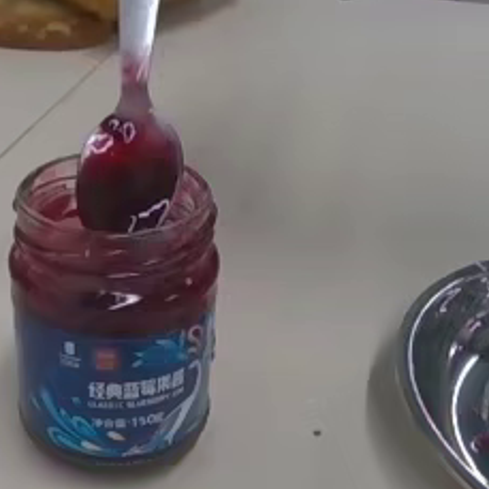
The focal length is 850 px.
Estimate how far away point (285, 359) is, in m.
0.285
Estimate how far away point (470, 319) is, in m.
0.275
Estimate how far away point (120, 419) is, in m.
0.228
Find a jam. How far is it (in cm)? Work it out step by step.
Location: (114, 306)
Edge pixels: (14, 307), (212, 321)
Apparent size = sqrt((212 - 14)^2 + (321 - 307)^2) = 198 px
True size ≈ 5.2 cm
Distance from the camera = focal length * true size / apparent size = 850 * 5.2 / 198 = 22.3 cm
